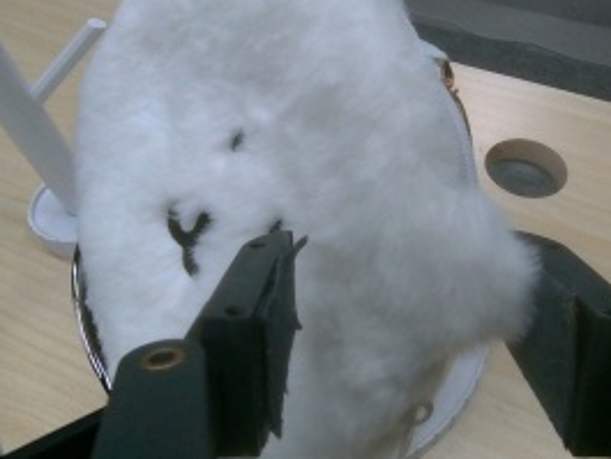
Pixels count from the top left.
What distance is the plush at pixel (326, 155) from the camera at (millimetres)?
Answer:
106 mm.
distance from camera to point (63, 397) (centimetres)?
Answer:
23.4 cm.
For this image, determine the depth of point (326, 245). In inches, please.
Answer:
3.9 in.
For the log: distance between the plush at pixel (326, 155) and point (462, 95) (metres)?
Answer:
0.259 m.
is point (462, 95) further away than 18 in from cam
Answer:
No.
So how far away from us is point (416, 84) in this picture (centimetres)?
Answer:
9.8 cm.
